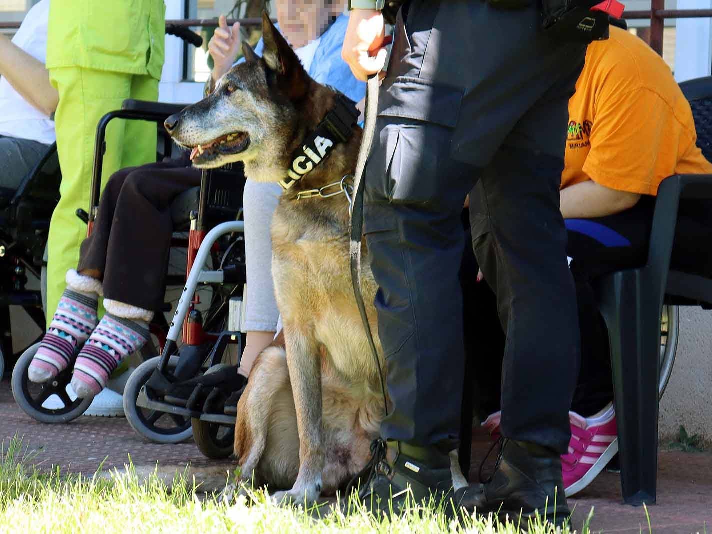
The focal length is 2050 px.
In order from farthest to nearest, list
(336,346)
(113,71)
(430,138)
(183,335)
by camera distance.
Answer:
1. (113,71)
2. (183,335)
3. (336,346)
4. (430,138)

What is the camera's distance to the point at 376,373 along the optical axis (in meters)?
6.02

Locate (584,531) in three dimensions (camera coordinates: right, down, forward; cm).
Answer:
(48, 56, 431)

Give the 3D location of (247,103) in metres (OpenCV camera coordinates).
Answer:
(-0.34, -0.52, 6.49)

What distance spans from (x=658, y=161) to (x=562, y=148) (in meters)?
1.11

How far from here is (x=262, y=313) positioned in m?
7.21

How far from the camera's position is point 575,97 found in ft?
20.1

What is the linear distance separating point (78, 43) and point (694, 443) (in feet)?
10.5

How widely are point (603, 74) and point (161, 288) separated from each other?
9.39 ft

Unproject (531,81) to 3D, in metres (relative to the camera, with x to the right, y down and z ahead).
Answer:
(0.39, -0.41, 4.49)

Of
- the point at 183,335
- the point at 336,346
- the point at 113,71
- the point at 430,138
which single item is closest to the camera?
the point at 430,138

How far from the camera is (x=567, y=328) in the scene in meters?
4.78

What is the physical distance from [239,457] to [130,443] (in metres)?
1.71

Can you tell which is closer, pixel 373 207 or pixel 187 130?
pixel 373 207

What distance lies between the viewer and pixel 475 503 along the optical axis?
4.91 m

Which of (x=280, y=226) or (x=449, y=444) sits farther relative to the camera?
(x=280, y=226)

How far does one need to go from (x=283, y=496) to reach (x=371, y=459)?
1.43ft

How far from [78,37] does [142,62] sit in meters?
0.43

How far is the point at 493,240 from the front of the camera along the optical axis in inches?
191

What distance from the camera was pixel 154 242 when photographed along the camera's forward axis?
8220mm

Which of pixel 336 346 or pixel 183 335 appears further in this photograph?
pixel 183 335

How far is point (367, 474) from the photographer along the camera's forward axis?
223 inches

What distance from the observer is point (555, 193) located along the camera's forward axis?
15.9 ft
